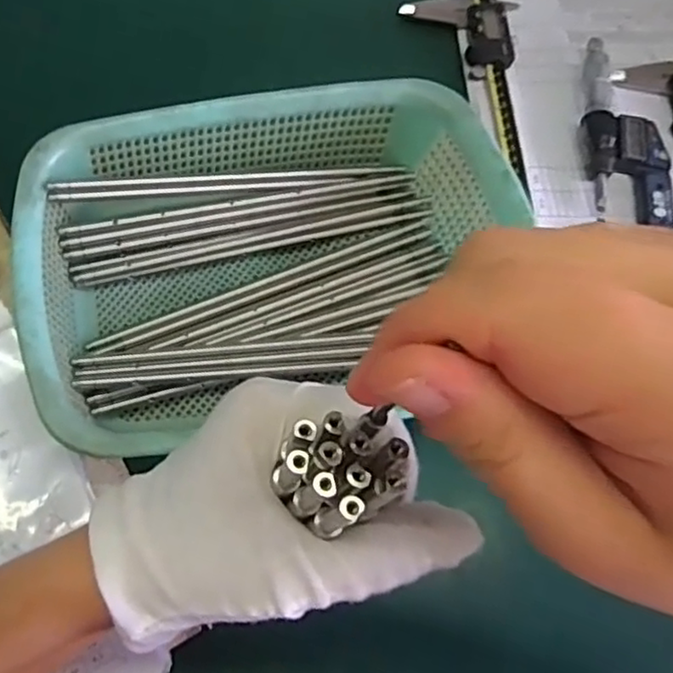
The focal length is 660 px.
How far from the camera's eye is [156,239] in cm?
43.1

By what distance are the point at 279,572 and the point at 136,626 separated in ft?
0.18

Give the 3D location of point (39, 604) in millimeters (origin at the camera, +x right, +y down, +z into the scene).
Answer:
(-108, 97, 222)

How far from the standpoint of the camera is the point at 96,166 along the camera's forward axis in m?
0.41

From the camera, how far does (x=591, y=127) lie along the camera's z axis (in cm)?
53.2

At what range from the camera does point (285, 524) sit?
0.639 feet

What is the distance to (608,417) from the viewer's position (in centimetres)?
12.5

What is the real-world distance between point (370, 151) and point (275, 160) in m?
0.07

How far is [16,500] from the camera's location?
0.34m

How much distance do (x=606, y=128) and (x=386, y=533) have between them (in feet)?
1.39

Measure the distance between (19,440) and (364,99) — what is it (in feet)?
1.01

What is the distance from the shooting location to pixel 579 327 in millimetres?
122

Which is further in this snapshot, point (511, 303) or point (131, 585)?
point (131, 585)

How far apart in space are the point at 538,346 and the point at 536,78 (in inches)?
19.27

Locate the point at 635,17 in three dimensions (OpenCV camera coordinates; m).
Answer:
(0.226, -0.258, 0.595)

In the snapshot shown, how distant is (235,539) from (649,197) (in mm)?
429

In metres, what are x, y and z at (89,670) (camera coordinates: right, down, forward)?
(-0.128, 0.171, 0.321)

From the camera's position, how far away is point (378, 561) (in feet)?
0.65

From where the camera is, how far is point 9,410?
1.177ft
